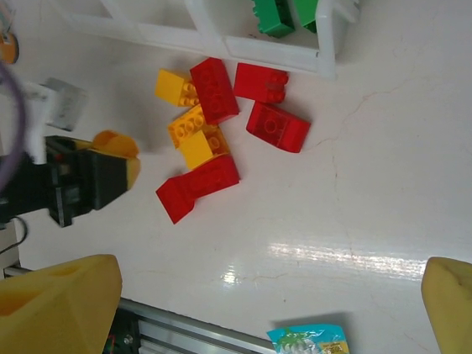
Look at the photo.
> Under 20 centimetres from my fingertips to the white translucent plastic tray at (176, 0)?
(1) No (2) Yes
1
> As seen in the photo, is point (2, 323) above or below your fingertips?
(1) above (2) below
2
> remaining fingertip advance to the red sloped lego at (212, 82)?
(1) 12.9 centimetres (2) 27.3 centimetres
2
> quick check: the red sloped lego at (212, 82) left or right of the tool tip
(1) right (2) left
2
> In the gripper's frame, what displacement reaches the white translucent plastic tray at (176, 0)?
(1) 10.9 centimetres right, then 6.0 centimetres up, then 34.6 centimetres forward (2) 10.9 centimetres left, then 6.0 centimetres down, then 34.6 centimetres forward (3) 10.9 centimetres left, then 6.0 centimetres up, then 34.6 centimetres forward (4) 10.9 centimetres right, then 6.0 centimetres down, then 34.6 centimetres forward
3
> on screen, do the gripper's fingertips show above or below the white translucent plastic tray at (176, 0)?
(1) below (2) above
1
